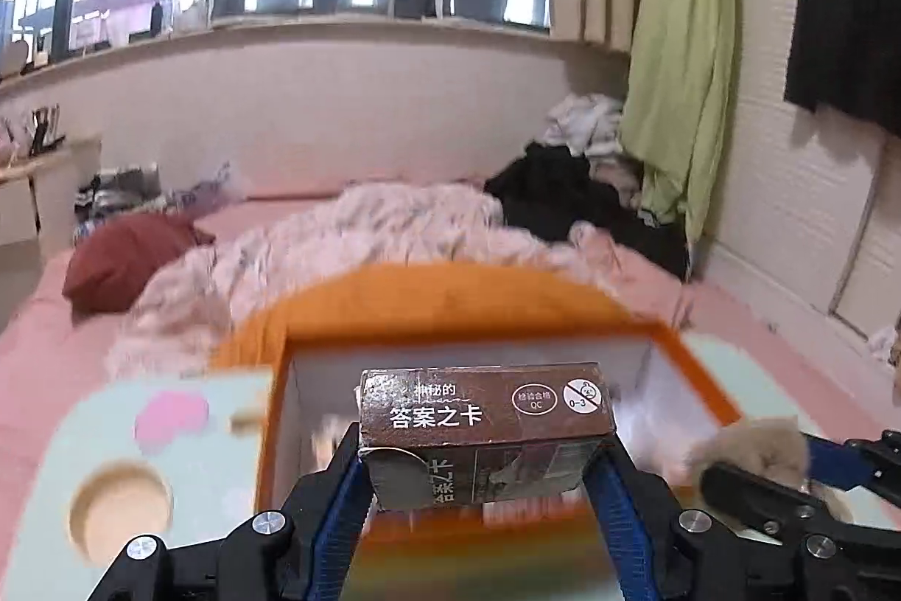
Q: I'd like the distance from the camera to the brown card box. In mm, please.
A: Approximately 97 millimeters.
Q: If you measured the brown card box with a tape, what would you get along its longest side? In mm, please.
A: Approximately 57 millimeters.
